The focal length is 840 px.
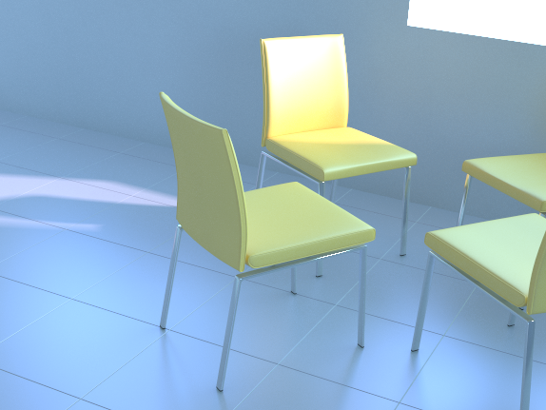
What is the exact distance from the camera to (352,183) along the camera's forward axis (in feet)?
11.7

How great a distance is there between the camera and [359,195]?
3501 millimetres

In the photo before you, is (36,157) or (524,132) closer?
(524,132)

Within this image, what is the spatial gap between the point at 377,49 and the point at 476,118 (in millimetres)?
475

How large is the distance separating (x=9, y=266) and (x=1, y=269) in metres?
0.03

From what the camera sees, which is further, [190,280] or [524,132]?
[524,132]

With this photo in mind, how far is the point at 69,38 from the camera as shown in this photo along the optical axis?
13.2ft

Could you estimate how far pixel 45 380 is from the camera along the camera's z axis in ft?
7.22

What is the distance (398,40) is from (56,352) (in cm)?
176

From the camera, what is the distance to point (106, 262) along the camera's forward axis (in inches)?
112

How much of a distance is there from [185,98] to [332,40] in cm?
100

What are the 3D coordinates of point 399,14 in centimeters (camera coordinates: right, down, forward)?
(49, -73, 323)

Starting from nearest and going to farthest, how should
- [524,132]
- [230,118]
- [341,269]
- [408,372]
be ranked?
[408,372], [341,269], [524,132], [230,118]

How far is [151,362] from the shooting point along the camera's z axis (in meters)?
2.29

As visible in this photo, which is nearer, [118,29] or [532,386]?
[532,386]

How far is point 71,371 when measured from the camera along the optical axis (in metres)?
2.24

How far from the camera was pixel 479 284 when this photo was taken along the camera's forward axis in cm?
209

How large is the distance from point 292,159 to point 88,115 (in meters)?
1.64

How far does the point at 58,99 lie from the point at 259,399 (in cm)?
247

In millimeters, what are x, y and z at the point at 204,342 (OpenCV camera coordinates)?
(-194, 389, 2393)

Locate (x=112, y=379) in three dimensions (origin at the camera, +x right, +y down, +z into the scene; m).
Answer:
(-0.41, 0.45, 2.22)

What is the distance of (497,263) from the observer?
2.08m

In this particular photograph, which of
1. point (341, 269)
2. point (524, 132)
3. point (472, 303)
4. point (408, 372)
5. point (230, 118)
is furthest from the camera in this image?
point (230, 118)
